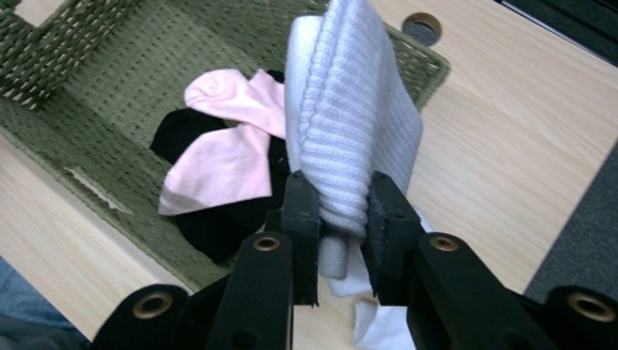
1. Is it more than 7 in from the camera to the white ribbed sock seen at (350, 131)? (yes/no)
No.
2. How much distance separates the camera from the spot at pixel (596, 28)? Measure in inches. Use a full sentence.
The camera's distance to the spot at pixel (596, 28) comes out to 41.7 in.
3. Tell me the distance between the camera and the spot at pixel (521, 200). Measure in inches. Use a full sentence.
The spot at pixel (521, 200) is at a depth of 13.6 in.
